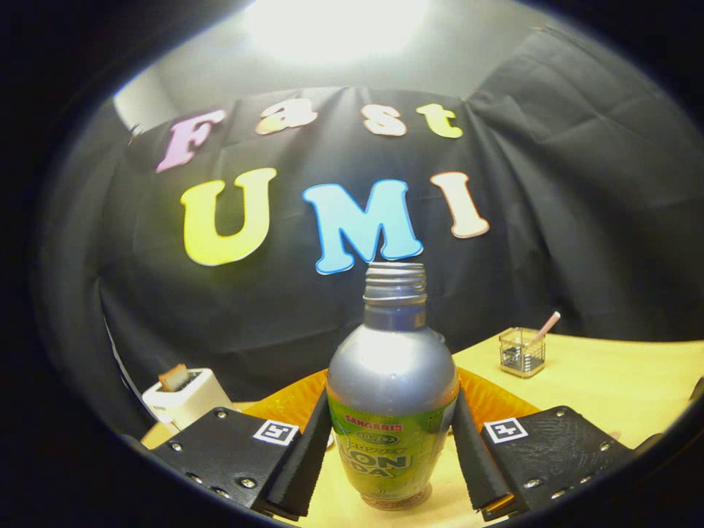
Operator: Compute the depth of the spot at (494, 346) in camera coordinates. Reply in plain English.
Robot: In this image, the depth of the spot at (494, 346) is roughly 52.0 centimetres.
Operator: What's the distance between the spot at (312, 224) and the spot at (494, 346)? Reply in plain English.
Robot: The estimated distance from the spot at (494, 346) to the spot at (312, 224) is 61.6 centimetres.
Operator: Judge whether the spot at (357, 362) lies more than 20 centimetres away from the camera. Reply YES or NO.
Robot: NO
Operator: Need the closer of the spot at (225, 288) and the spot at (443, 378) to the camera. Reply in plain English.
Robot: Looking at the spot at (225, 288) and the spot at (443, 378), the camera sits closer to the spot at (443, 378).
